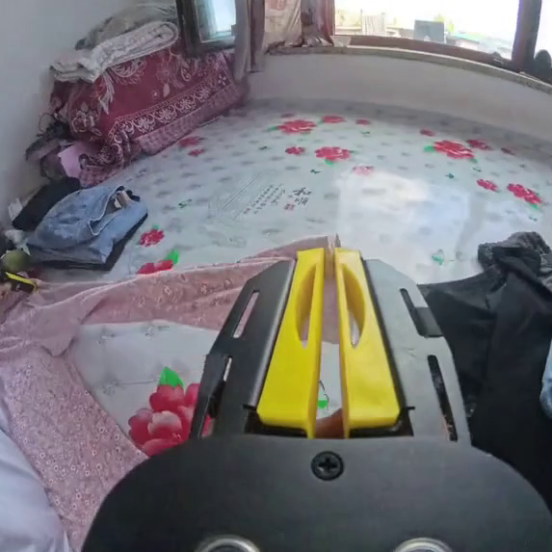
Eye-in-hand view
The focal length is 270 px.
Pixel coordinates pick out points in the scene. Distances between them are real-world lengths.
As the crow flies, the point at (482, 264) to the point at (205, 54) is 172cm.
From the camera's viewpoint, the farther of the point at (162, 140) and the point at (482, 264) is the point at (162, 140).
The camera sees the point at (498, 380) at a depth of 30cm.
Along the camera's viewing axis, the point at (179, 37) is 105cm out.
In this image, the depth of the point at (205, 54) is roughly 123cm.
